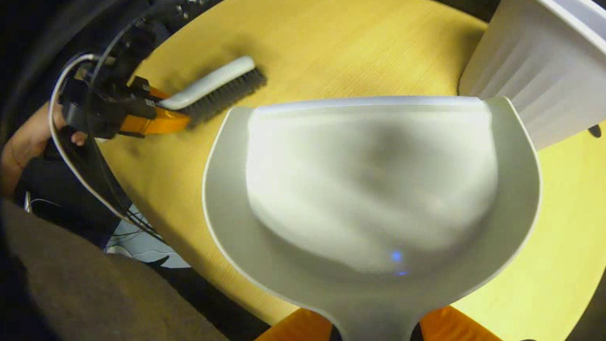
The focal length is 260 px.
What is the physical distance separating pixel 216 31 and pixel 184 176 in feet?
1.37

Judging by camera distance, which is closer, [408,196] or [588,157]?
[408,196]

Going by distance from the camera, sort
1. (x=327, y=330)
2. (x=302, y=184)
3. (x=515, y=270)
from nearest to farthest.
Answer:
(x=327, y=330) → (x=302, y=184) → (x=515, y=270)

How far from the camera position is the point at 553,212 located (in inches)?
9.24

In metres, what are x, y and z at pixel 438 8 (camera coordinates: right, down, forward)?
(0.273, -0.442, 0.415)

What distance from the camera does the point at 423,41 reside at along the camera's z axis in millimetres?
381

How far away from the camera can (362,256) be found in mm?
143

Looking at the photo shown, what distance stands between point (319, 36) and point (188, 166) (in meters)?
0.35

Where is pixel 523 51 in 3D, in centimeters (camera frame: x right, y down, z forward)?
(19.4, -13.7, 14.6)

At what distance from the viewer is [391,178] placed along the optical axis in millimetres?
154

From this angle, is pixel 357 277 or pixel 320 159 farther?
pixel 320 159

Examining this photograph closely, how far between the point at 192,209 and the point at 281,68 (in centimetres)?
30.1

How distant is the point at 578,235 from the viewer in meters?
0.21

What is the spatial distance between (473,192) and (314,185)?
0.344 ft

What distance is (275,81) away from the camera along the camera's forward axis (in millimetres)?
410

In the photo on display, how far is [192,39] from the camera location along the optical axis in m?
0.54

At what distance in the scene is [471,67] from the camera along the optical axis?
25.6 centimetres
